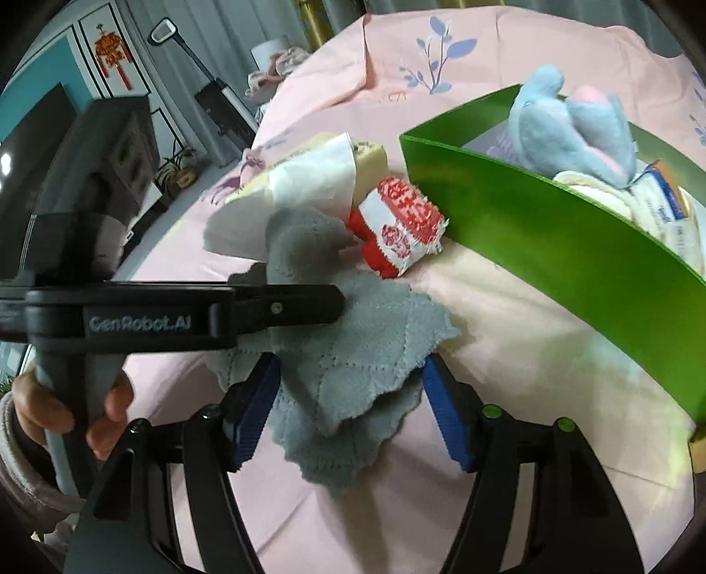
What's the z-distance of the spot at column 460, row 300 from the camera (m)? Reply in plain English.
The spot at column 460, row 300 sits 0.144 meters from the camera.

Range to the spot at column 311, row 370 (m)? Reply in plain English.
The range from the camera to the spot at column 311, row 370 is 0.118 meters.

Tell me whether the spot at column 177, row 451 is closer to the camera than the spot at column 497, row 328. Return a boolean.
True

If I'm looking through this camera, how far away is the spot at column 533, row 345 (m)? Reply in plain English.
The distance between the lens and the spot at column 533, row 345 is 0.114 meters.

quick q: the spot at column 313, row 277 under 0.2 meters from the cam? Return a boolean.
True

